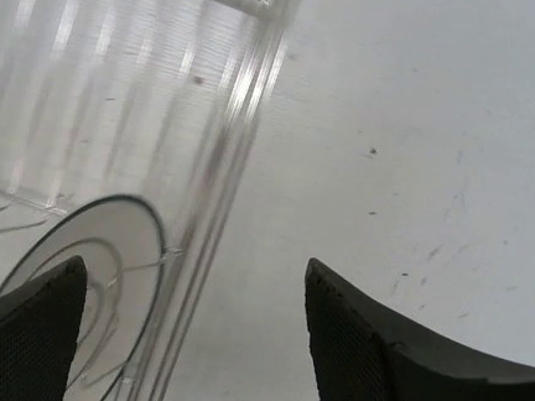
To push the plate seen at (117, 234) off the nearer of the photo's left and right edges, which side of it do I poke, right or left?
Right
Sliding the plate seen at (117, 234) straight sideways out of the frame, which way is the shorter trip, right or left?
Left
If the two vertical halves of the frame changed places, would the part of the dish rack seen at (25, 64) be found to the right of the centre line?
Yes
